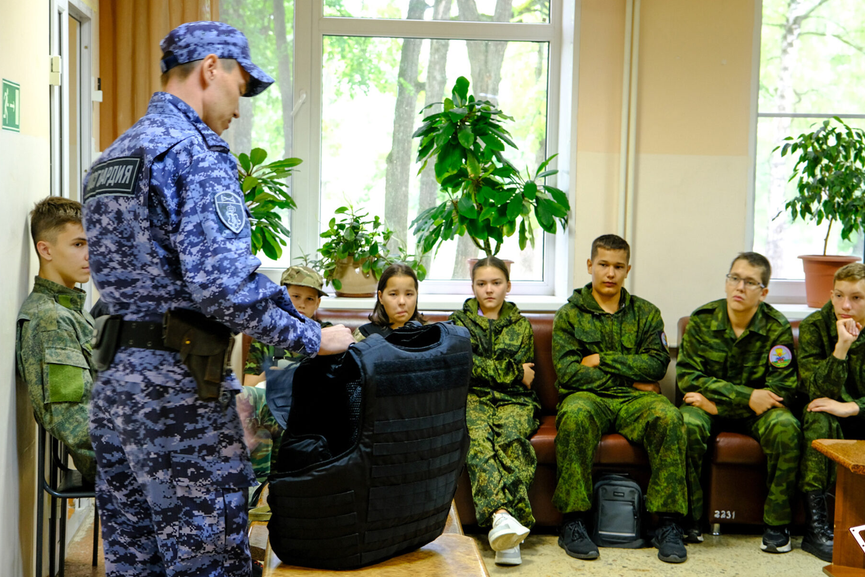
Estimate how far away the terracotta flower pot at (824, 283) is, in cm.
428.9
